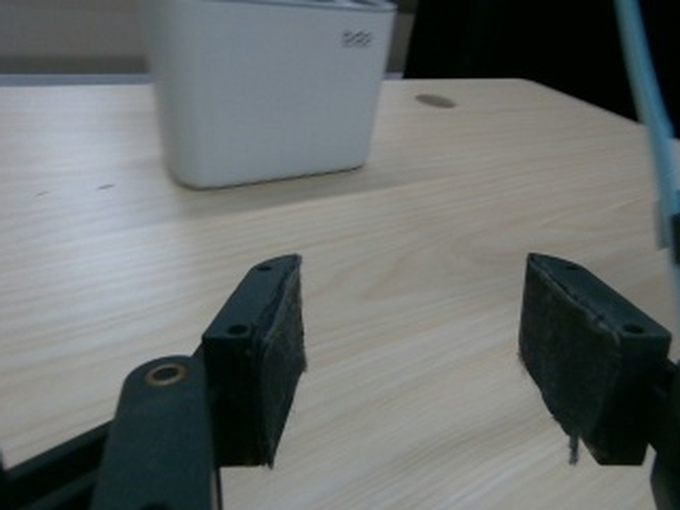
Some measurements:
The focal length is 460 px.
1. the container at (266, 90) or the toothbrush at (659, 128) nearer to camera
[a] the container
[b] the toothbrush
[b] the toothbrush
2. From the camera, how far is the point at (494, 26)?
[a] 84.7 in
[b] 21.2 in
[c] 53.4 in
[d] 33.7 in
[c] 53.4 in
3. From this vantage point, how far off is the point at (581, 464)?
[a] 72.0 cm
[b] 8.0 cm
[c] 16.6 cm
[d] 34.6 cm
[c] 16.6 cm
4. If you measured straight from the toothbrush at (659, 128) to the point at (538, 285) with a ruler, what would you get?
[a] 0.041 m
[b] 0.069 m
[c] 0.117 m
[c] 0.117 m
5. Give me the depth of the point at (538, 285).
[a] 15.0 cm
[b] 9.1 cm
[b] 9.1 cm
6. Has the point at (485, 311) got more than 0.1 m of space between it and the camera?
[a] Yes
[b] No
[a] Yes
